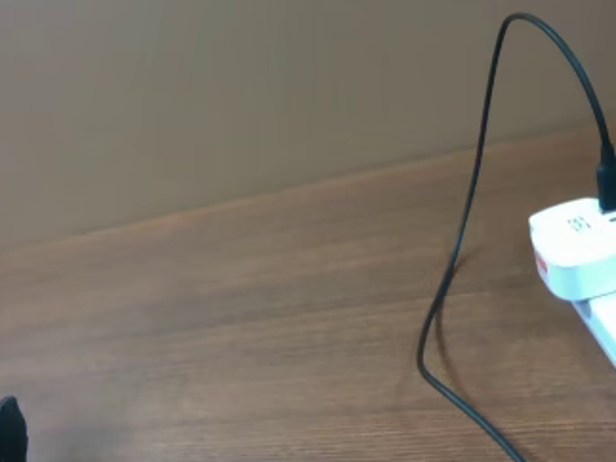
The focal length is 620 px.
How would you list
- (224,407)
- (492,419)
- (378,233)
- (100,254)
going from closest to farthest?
(492,419)
(224,407)
(378,233)
(100,254)

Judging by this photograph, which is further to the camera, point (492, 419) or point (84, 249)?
point (84, 249)

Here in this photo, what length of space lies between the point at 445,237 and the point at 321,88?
0.218m

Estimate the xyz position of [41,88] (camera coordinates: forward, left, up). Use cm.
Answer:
(67.9, 29.2, 15.6)

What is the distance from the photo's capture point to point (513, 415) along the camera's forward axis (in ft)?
1.024

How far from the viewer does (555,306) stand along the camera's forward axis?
36.8 centimetres

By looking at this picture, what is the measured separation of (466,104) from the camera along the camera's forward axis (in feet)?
1.921

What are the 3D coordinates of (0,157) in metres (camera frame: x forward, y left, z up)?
(0.743, 0.366, 0.088)

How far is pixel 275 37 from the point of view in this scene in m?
0.591

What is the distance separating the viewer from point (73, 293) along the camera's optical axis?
2.066 feet

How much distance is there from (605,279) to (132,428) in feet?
0.994

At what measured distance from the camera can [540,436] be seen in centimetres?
29.6

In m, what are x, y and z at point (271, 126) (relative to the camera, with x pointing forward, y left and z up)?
(0.642, 0.037, 0.108)

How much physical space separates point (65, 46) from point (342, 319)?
17.02 inches

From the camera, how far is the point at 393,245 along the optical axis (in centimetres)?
49.4

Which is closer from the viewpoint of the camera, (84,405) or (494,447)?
(494,447)

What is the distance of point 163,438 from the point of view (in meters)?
0.391

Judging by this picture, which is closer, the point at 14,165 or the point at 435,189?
the point at 435,189

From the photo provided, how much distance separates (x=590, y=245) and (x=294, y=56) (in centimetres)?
36.8

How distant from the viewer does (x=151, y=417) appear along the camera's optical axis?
414 mm

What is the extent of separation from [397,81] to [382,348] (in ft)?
0.971

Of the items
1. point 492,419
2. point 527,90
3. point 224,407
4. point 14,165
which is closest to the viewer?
point 492,419

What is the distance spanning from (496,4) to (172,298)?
385 mm
